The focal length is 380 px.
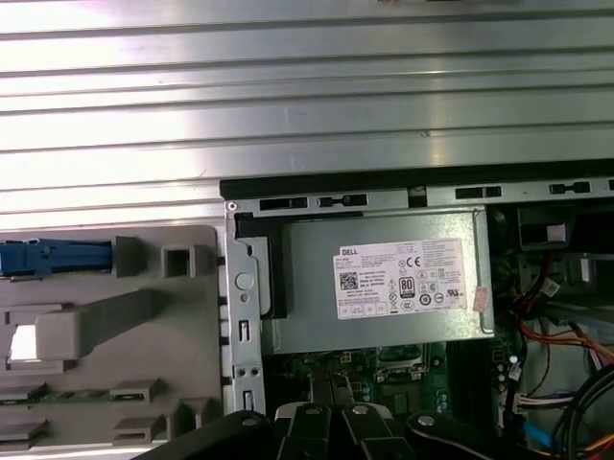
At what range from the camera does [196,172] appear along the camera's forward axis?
1.239 ft

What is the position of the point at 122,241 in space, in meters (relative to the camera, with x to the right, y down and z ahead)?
(-0.167, 0.007, 0.341)

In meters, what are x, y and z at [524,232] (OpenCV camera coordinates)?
(0.131, -0.001, 0.228)

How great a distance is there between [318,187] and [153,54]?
280mm

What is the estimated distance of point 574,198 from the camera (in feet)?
0.715

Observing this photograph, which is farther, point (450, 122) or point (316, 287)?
point (450, 122)

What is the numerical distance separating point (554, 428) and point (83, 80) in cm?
53.7

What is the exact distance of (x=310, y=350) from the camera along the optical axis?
22.0 centimetres

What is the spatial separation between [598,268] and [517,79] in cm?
20.8

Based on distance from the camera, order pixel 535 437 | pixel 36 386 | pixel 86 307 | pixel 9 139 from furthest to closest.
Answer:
pixel 9 139
pixel 36 386
pixel 535 437
pixel 86 307

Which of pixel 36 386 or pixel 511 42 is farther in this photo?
pixel 511 42

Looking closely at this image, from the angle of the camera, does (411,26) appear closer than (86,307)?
No

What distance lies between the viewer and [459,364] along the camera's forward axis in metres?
0.360

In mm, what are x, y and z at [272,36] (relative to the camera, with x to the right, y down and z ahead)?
(-35, -201, 383)

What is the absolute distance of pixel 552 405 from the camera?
1.051ft

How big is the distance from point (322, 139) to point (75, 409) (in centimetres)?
35.6

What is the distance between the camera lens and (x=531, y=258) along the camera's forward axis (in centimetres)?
35.5

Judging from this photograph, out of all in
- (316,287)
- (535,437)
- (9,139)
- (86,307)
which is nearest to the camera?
(316,287)

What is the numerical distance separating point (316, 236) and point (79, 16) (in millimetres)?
359

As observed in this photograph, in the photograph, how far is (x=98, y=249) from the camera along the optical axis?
1.026 ft

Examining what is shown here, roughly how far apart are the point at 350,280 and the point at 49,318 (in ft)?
0.605

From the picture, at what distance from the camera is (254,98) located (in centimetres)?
38.2

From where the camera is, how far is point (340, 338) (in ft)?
0.723
